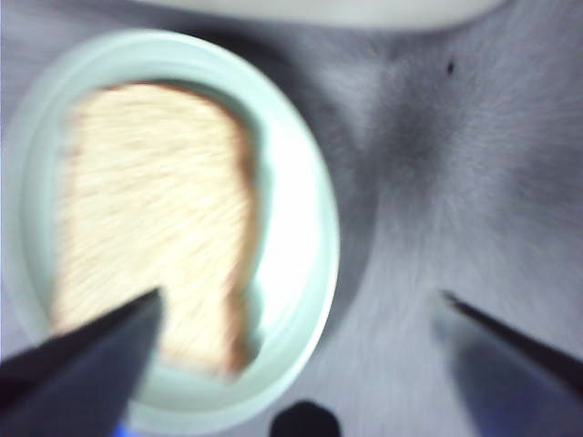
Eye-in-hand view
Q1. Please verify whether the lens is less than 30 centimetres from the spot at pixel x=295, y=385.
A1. yes

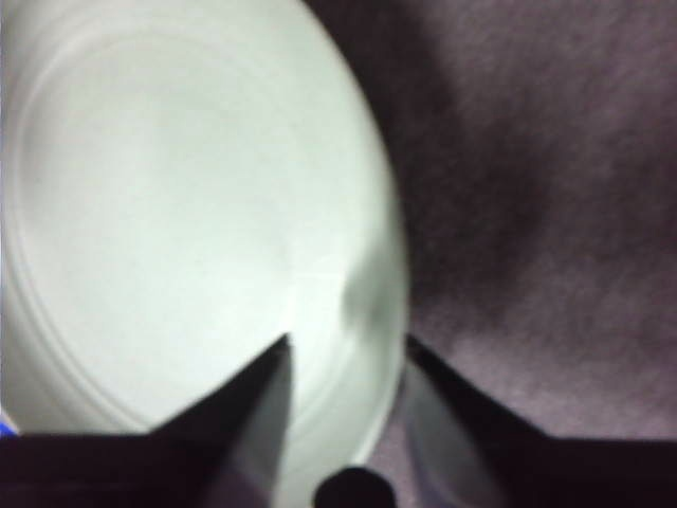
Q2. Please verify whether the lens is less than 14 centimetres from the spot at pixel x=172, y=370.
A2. no

